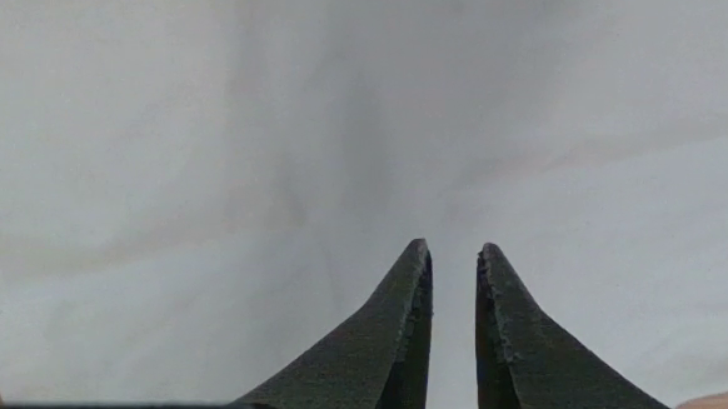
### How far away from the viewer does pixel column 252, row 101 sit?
The depth is 0.232 metres.

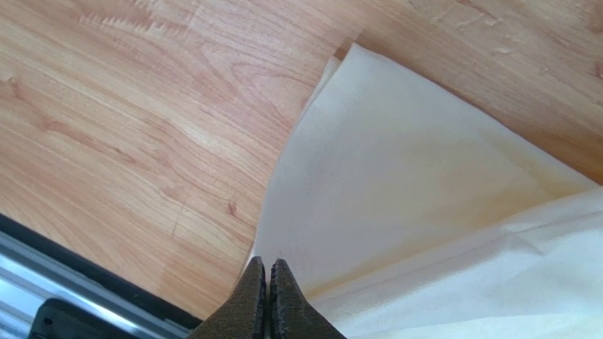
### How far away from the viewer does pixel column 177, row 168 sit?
The depth is 0.301 metres.

